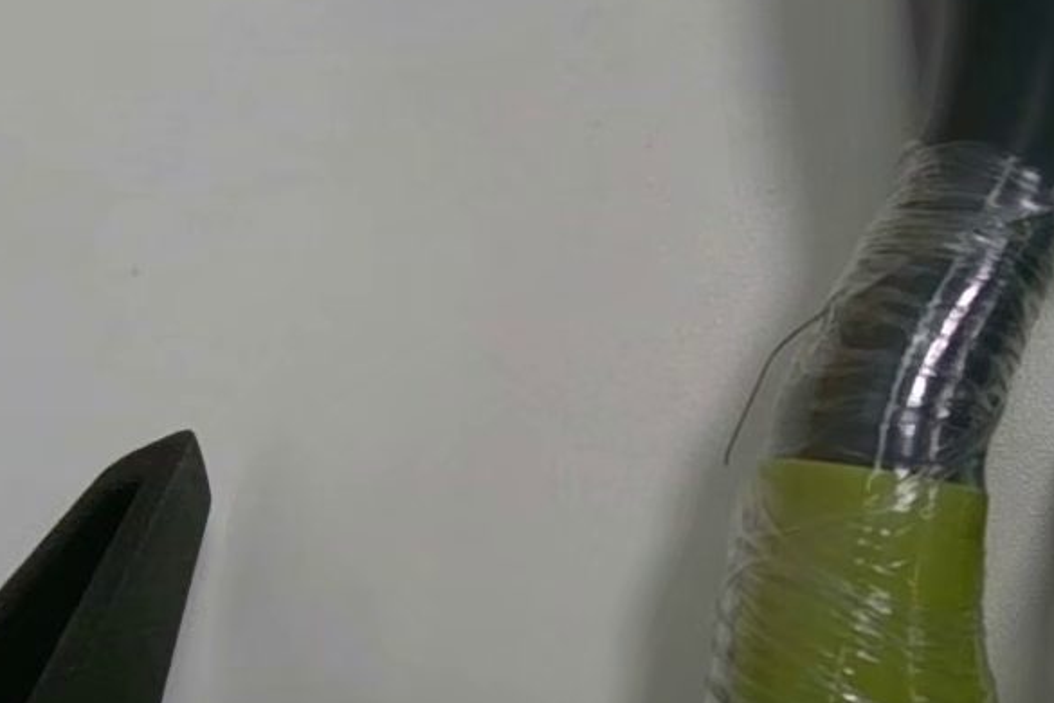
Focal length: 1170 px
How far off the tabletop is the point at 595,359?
about 0.0 cm
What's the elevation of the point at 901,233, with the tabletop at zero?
about 2.2 cm
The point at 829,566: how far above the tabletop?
about 2.5 cm
